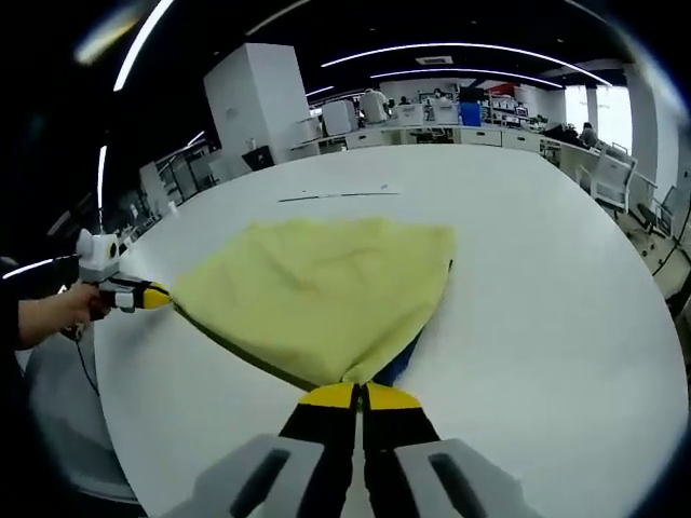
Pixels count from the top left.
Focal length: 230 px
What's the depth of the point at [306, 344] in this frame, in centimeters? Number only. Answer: 15.3
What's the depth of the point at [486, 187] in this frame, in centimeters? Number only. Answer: 35.0
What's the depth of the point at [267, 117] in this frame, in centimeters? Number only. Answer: 211.2
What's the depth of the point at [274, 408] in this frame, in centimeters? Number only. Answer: 13.2
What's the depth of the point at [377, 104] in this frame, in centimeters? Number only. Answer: 336.8
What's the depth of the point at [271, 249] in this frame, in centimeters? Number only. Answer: 28.7
